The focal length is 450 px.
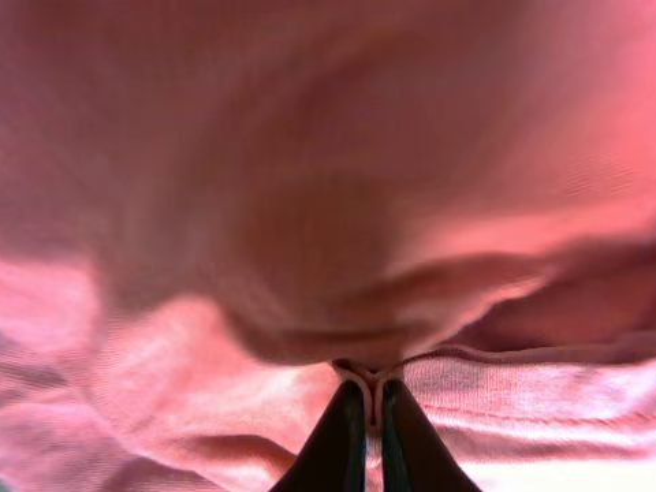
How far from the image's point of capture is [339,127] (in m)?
0.091

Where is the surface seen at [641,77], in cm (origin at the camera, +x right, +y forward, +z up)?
(6.1, 8.0, 3.3)

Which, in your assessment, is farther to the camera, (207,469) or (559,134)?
(207,469)

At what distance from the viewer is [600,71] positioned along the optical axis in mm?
81

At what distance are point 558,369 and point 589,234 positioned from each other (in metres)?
0.036

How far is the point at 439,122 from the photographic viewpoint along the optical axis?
0.290 feet

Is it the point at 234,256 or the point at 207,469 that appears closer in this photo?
the point at 234,256

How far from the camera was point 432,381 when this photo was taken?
112mm

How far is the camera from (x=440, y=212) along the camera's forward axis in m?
0.098

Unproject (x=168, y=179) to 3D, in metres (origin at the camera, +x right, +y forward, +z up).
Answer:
(-0.034, 0.099, 0.014)

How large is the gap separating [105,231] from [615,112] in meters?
0.113

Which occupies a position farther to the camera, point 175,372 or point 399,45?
point 175,372

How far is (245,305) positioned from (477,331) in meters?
0.058

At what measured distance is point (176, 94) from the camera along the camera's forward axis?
3.54 inches

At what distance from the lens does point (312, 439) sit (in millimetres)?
68

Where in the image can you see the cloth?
(371, 390)

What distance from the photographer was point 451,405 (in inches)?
4.49

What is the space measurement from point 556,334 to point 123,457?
127 millimetres
